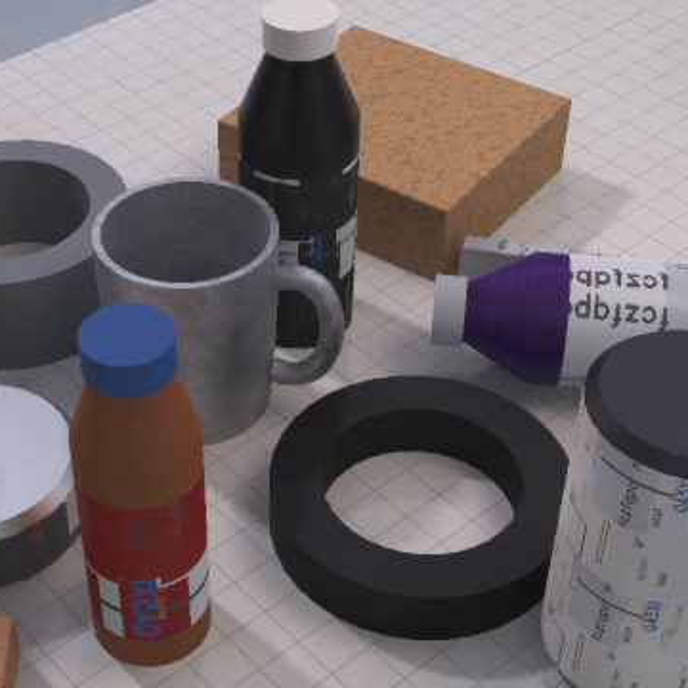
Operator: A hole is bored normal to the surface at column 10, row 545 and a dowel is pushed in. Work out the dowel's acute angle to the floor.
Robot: ~1°.
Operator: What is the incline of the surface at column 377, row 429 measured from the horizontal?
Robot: ~90°.
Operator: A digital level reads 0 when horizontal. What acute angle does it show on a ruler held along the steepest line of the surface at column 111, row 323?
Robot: ~0°.
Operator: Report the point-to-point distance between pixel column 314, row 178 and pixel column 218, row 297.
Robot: ~0.073 m.
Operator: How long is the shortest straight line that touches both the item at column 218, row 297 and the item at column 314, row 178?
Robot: ~0.008 m.
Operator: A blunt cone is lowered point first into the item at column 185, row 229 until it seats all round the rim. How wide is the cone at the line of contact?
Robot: ~0.067 m.
